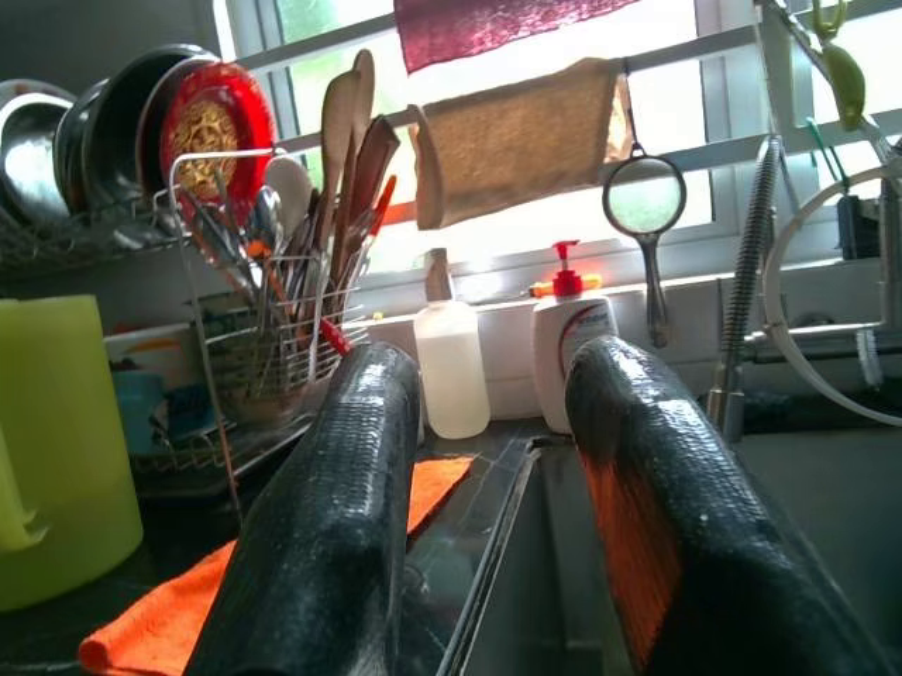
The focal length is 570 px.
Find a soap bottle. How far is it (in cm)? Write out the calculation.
Position in the image: (446, 324)
Endpoints: (435, 249), (461, 437)
Apparent size = sqrt((461 - 435)**2 + (437 - 249)**2) = 190 px
Real size ~ 20.0 cm
Depth = focal length * real size / apparent size = 570 * 20.0 / 190 = 60.0 cm
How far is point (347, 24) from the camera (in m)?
0.629
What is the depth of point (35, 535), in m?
0.362
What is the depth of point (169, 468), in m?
0.527
